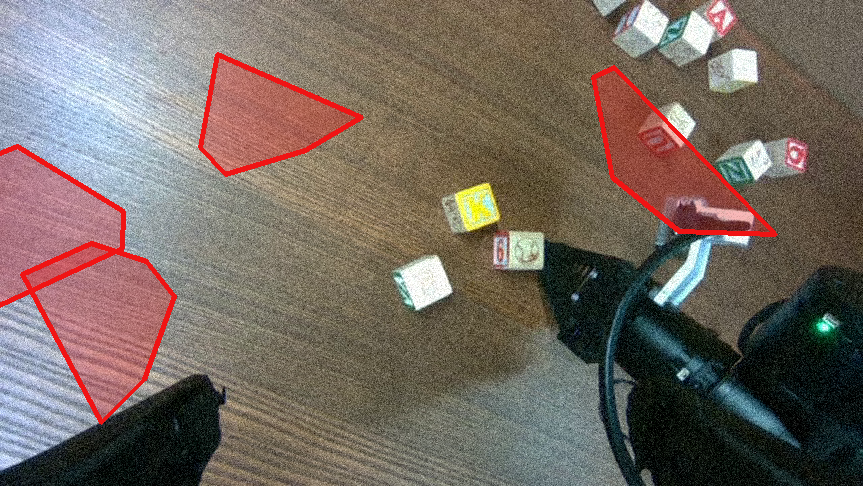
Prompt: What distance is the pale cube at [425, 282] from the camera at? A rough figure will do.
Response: around 307 mm

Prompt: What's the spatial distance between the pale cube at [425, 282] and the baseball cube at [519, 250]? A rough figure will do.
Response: around 79 mm

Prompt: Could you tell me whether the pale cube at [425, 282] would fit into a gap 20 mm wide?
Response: nope

